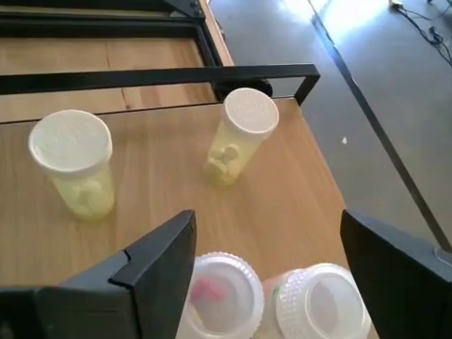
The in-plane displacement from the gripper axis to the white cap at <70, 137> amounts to 73 mm to the left and 28 mm up.
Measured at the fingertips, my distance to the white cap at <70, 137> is 79 mm.
